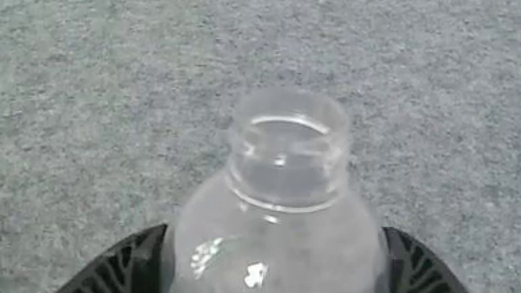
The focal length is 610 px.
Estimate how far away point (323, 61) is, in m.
0.38
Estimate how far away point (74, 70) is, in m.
0.37
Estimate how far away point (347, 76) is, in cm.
37.2
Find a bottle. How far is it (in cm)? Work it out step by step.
Location: (277, 253)
Edge pixels: (162, 264), (387, 269)
Size in pixels = sqrt((387 - 162)^2 + (269 - 264)^2) = 225 px
Actual size ≈ 4.2 cm
Depth = focal length * actual size / size in pixels = 610 * 4.2 / 225 = 11.4 cm
